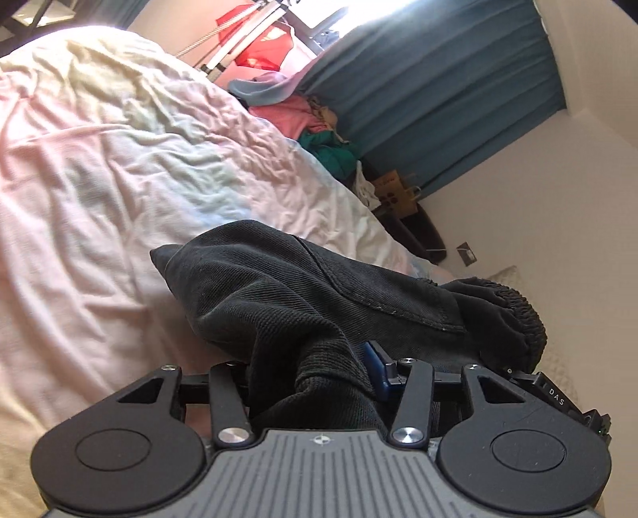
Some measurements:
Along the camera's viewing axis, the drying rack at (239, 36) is 83.6 centimeters out.
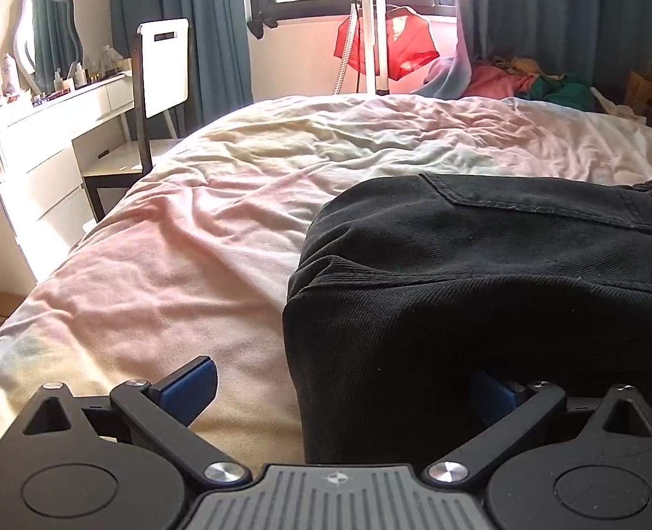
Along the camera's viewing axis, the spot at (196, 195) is 40.8 centimeters out.
